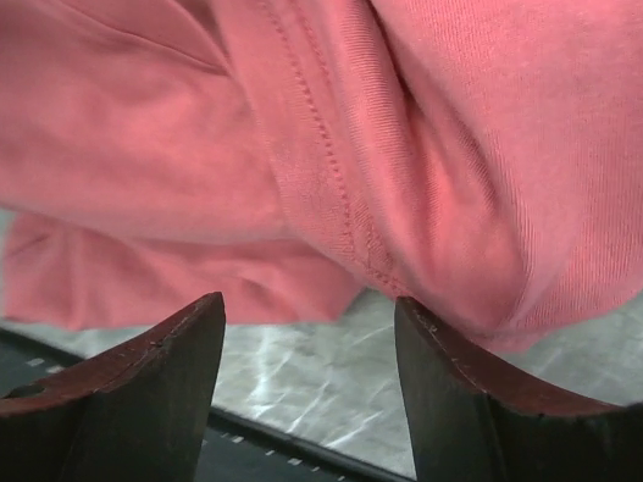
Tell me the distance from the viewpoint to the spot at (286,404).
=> Depth: 238 mm.
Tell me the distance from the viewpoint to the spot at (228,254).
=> Depth: 204 mm.
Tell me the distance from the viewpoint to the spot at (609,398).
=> Depth: 227 mm.
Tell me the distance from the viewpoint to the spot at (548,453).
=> Depth: 48 mm.
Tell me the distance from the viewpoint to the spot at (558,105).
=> Depth: 106 mm.
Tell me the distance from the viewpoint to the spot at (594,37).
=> Depth: 102 mm.
